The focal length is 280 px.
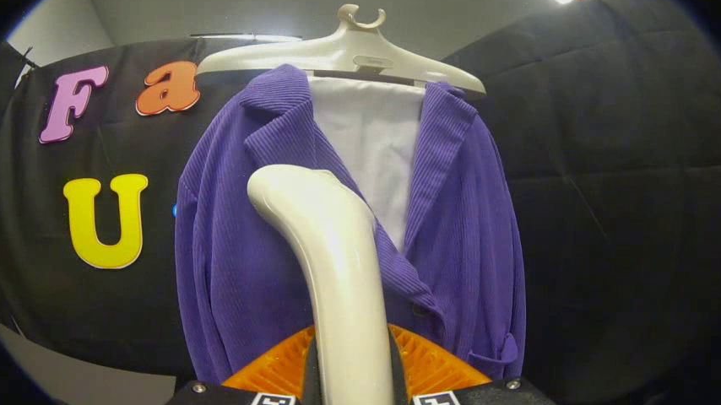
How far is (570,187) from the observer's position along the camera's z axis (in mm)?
551

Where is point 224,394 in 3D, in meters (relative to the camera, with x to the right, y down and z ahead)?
(-0.041, 0.068, 0.057)

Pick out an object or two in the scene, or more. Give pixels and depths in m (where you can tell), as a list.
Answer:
- white cloth (374, 147): 0.277 m
- purple ribbed jacket (473, 230): 0.274 m
- cream steamer (343, 298): 0.112 m
- pale plastic hanger (347, 54)

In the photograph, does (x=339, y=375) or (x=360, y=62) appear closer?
(x=339, y=375)

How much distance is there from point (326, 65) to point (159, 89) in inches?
29.34

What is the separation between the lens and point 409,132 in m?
0.293

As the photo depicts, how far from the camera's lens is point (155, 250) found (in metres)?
0.592

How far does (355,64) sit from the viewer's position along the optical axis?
0.962ft

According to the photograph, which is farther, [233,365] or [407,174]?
[407,174]

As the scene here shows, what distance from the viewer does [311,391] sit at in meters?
0.073

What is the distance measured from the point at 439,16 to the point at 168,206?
7.767 ft

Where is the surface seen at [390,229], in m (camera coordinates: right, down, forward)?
(0.029, 0.029, 0.264)

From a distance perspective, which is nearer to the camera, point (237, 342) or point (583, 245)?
point (237, 342)

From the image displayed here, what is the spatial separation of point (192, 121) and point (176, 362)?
33.11 inches

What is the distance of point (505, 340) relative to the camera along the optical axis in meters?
0.275

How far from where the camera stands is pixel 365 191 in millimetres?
265

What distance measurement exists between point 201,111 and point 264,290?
76.5cm

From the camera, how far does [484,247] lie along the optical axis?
0.919 ft
